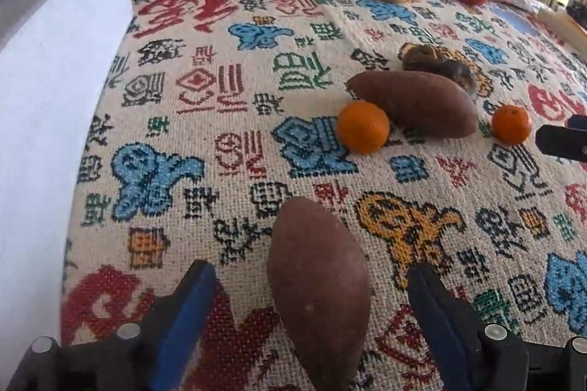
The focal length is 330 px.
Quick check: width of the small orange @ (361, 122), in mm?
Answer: 32 mm
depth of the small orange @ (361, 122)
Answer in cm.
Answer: 18.3 cm
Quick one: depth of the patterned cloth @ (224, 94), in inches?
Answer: 8.7 in
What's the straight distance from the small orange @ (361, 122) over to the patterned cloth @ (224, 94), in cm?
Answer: 10.2 cm
